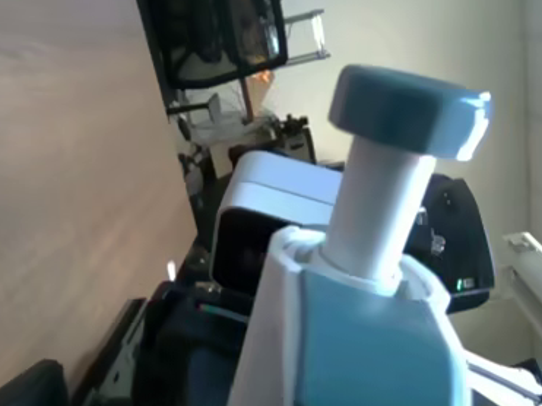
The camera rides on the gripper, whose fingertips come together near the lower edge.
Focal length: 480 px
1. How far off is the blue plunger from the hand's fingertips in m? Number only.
0.069
